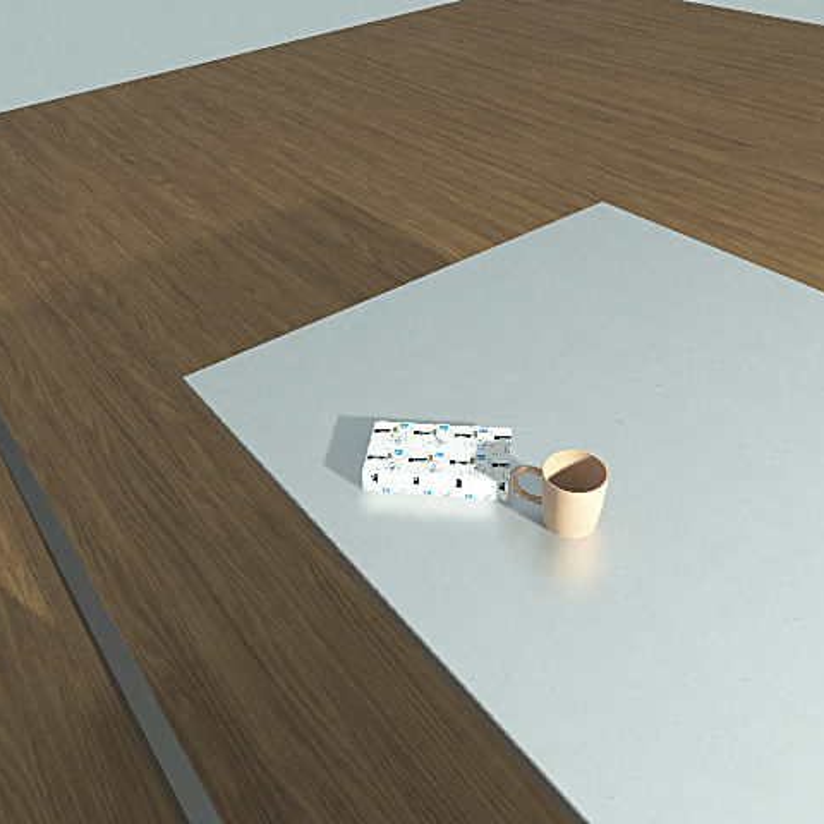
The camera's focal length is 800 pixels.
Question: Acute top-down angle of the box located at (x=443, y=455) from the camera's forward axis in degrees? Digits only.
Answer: 81

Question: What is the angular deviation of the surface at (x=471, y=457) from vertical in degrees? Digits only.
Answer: 90

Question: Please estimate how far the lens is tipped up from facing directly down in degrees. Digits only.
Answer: 51

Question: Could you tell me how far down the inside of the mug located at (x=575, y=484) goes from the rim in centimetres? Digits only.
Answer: 7.6

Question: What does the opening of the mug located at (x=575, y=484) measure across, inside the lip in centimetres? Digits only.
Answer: 7.3

